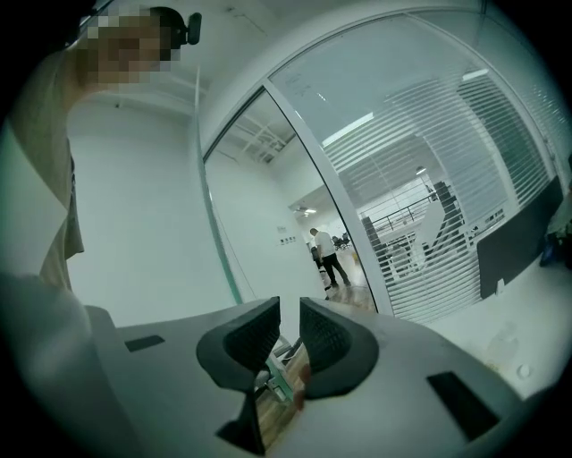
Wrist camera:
Looking through the camera, pixel <206, 206> is about 0.9 m away.
The picture puts pixel <201, 256> at a depth of 1.0 m.
The estimated depth of pixel <358, 277> from the camera is 2.8 m.
The camera depth at pixel <227, 204> is 1.5 m.
